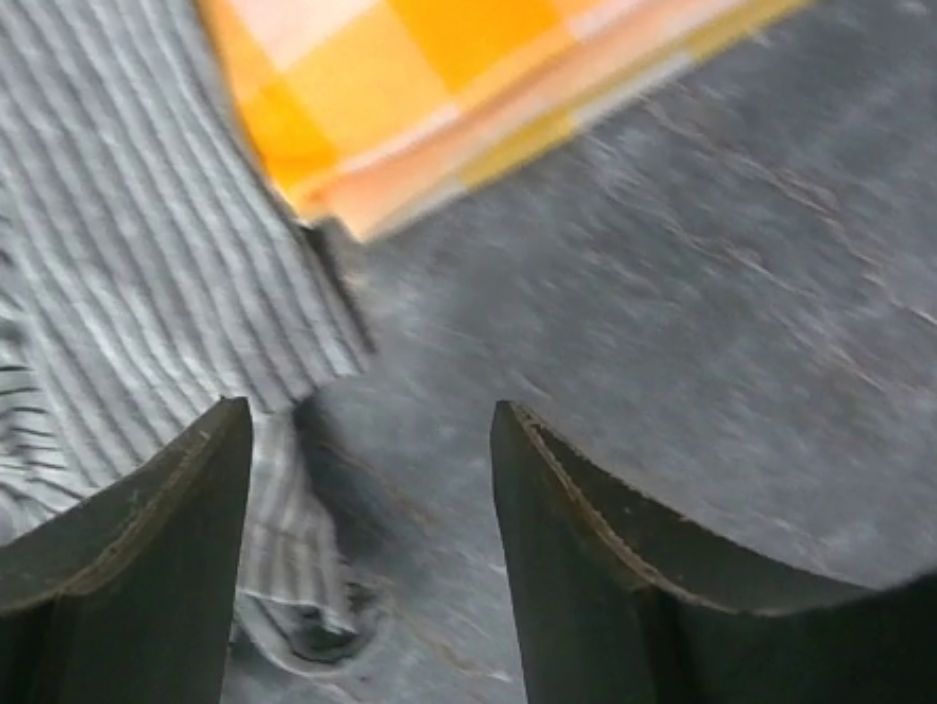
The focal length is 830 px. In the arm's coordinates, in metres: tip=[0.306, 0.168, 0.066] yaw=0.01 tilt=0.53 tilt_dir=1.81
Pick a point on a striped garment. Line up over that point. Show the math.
Striped garment: pixel (1, 249)
Going straight down, the gripper lands at: (402, 313)
Offset right in the image ~ -0.102 m
Offset up in the image ~ 0.013 m
Image right, in the arm's axes = (cos(yaw), sin(yaw)) = (cos(0.01), sin(0.01)) = (1.000, 0.010)
Image up, in the arm's axes = (-sin(yaw), cos(yaw)) = (-0.010, 1.000)
Move = offset right * image right + offset up * image up = -0.102 * (1.000, 0.010) + 0.013 * (-0.010, 1.000) = (-0.102, 0.012) m
New position = tip + move = (0.306, 0.168) + (-0.102, 0.012) = (0.204, 0.180) m
Distance to move = sqrt((-0.102)**2 + 0.012**2) = 0.103 m
Lined up already (within 0.02 m)? 0.103 >= 0.02, so no
